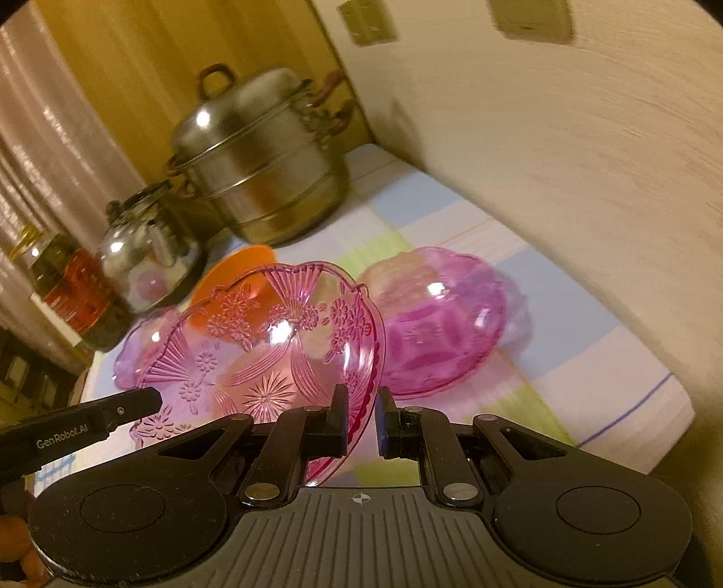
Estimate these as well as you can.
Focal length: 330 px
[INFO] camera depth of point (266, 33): 50.5 centimetres
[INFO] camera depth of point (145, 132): 54.4 centimetres
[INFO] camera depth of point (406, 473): 26.7 centimetres
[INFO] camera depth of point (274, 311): 21.4 centimetres
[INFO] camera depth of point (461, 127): 38.3 centimetres
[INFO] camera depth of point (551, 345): 28.6 centimetres
